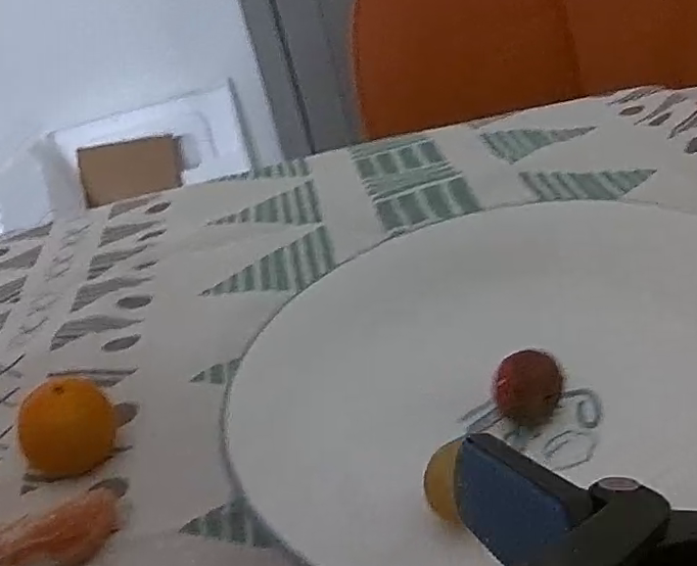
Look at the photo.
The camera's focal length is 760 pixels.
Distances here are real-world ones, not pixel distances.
- the spot at pixel <532, 525> → the spot at pixel <372, 28> length: 65.8 centimeters.
- farther target (the spot at pixel <450, 361>, the spot at pixel <567, 17>): The spot at pixel <567, 17>.
- straight-line distance the spot at pixel <567, 17> to the spot at pixel <389, 252>: 55.9 centimeters.
- the spot at pixel <532, 525> depth: 10.6 centimeters.
- direct distance the spot at pixel <422, 390>–the spot at pixel <351, 465>: 4.8 centimeters.
